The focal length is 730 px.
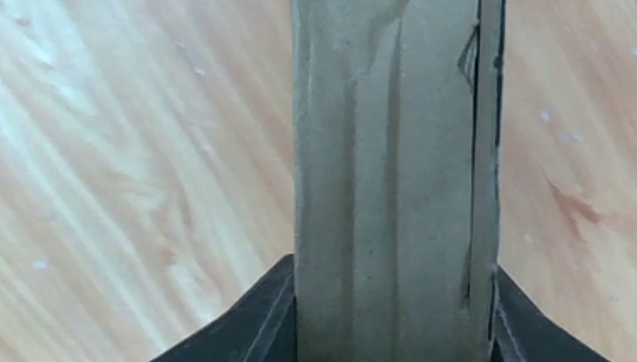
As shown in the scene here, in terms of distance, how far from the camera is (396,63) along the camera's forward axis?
0.359 feet

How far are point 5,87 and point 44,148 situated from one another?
0.022 metres

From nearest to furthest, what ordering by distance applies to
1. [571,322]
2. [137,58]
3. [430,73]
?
[430,73]
[137,58]
[571,322]

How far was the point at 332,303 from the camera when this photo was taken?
0.384 feet

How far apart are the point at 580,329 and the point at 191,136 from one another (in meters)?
0.157

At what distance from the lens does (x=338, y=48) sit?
11.0cm

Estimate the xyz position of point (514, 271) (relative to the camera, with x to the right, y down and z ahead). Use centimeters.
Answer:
(7.1, 3.3, 25.7)

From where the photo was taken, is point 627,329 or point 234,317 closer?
point 234,317

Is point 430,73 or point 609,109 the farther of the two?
point 609,109

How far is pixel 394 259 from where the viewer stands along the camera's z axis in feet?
0.374

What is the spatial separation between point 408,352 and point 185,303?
151 mm

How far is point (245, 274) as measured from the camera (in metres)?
0.253

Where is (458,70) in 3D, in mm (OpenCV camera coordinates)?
(21, -17, 108)

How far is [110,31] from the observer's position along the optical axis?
239mm

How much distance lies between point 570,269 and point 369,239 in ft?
0.552

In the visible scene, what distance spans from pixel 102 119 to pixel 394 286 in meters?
0.157

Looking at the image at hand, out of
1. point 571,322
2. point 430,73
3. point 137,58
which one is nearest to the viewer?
point 430,73

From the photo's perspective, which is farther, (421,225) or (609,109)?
(609,109)

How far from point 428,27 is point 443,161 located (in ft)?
0.066

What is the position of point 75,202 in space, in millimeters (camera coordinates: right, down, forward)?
(-79, 7, 247)

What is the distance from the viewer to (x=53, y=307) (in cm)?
25.2

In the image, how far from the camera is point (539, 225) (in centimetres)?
25.5

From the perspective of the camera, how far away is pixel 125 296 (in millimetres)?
252
